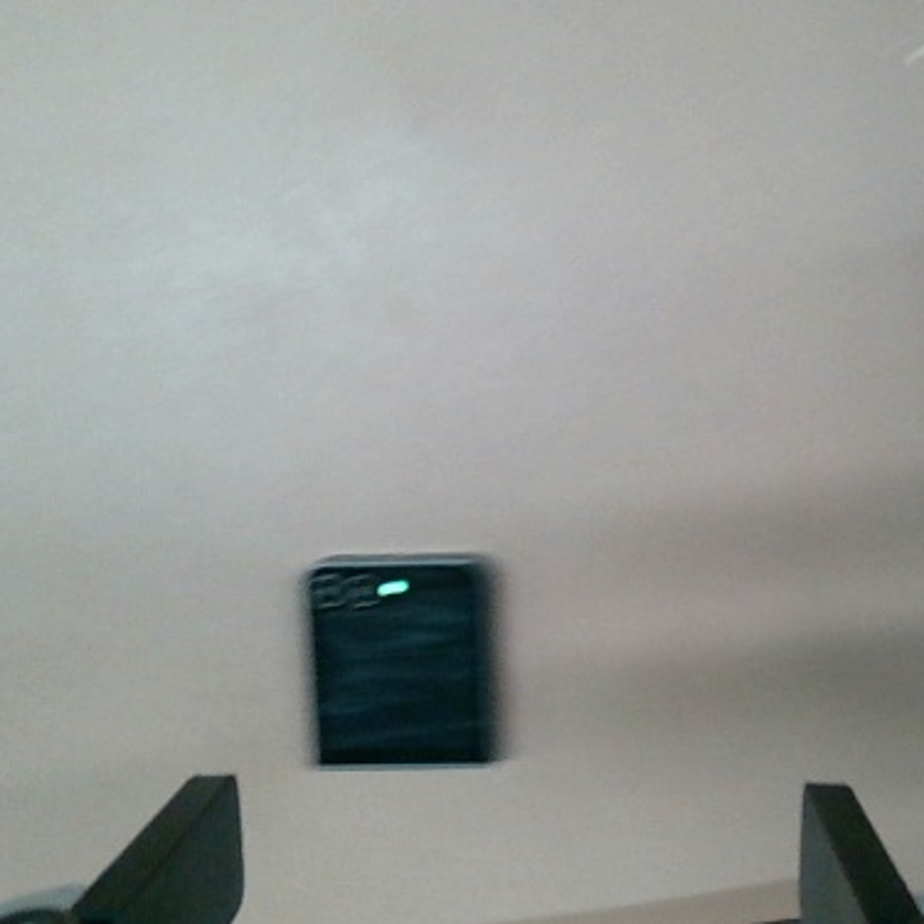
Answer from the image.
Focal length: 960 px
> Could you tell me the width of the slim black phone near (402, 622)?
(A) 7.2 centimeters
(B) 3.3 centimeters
A
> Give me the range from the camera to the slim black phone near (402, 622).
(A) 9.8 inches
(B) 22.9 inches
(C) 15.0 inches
C
